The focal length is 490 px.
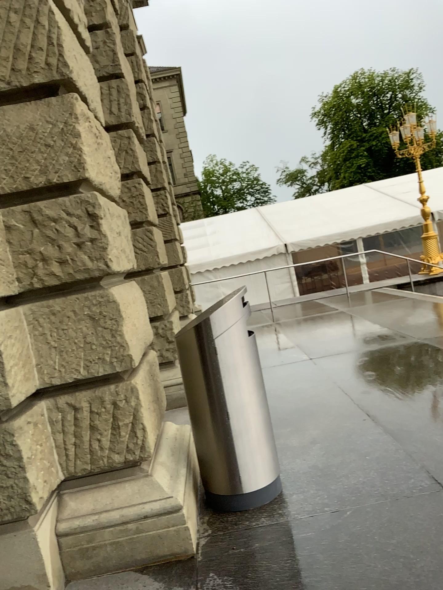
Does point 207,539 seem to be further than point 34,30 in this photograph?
Yes

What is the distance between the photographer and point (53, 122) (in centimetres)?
251

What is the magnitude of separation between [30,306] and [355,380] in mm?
3393

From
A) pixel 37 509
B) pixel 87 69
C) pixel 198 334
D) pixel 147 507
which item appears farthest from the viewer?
pixel 87 69

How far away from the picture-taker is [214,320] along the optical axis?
2.84m

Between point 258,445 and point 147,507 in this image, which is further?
point 258,445

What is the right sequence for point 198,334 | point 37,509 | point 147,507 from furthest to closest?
point 198,334, point 147,507, point 37,509

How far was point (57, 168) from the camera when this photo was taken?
2508mm

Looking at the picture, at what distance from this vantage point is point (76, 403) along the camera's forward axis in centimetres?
260

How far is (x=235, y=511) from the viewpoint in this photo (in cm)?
287

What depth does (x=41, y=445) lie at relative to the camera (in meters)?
2.45

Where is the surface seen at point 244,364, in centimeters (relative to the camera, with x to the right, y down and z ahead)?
(13, 42, 293)

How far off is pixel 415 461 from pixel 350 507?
645 millimetres

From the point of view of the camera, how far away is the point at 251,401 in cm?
296

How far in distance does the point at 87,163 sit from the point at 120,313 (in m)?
0.82

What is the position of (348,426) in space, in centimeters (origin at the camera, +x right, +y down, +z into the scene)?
(97, 103, 382)

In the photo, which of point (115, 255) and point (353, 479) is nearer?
point (115, 255)

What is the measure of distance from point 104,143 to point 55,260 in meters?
0.86

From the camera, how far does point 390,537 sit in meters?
2.38

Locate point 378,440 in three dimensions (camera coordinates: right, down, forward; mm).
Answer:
(1098, 1035, 3473)

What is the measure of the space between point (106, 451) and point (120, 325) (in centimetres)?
68

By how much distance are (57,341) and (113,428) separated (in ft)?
1.80

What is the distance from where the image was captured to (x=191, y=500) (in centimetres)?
283
